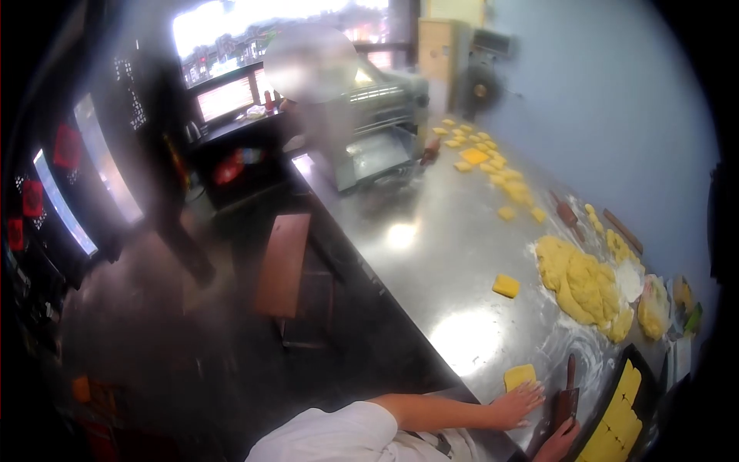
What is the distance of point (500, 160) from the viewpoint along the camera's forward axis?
1.11 meters

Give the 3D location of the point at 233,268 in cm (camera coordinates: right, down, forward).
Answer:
(-108.7, 36.1, 171.2)

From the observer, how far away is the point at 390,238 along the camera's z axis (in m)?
0.78

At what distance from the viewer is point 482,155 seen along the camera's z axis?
1.12 meters

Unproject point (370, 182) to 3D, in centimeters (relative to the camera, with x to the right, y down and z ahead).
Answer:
(1.9, -17.3, 95.7)

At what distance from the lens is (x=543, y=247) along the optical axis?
69.3 cm

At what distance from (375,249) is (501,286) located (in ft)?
1.38

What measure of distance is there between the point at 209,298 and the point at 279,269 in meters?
1.25

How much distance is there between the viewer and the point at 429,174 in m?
1.01

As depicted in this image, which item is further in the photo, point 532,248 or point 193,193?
point 193,193

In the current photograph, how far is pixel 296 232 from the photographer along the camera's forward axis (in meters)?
1.05

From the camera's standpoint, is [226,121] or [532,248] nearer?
[532,248]

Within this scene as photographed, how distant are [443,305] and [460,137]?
1036 mm

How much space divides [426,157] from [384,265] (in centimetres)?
62.7

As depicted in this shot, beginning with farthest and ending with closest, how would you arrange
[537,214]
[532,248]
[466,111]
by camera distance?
[466,111], [537,214], [532,248]

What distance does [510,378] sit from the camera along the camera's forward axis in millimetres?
425

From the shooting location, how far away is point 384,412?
26.9 cm

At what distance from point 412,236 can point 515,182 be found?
25.46 inches

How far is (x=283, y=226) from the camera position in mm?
1089

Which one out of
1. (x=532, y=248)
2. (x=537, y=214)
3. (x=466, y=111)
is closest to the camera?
(x=532, y=248)

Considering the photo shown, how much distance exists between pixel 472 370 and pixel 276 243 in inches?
35.89

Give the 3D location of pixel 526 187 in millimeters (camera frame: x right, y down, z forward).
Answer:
(780, -183, 946)

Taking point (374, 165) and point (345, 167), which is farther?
point (374, 165)
